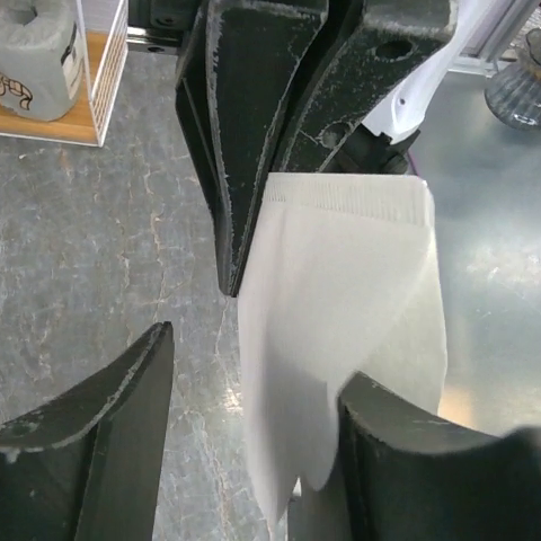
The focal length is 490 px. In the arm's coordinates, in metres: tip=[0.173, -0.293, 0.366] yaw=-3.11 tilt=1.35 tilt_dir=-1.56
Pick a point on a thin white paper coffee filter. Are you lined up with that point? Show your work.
Thin white paper coffee filter: at (342, 282)
Going straight down, the gripper lands at: (205, 460)
Error right in the picture ≈ 0.022 m
Error up in the picture ≈ -0.004 m
Picture right, in the arm's axes = (cos(yaw), sin(yaw)) = (cos(-3.11), sin(-3.11)) = (-1.000, -0.032)
Picture up, in the arm's axes = (-sin(yaw), cos(yaw)) = (0.032, -1.000)
Move = error right · picture right + error up · picture up = 0.022 · (-1.000, -0.032) + (-0.004) · (0.032, -1.000) = (-0.022, 0.003) m
Target = tip + move = (0.173, -0.293) + (-0.022, 0.003) = (0.151, -0.290) m
Length of the move = √((-0.022)² + 0.003²) = 0.022 m
Lined up (within 0.02 m)? 0.022 ≥ 0.02, so no
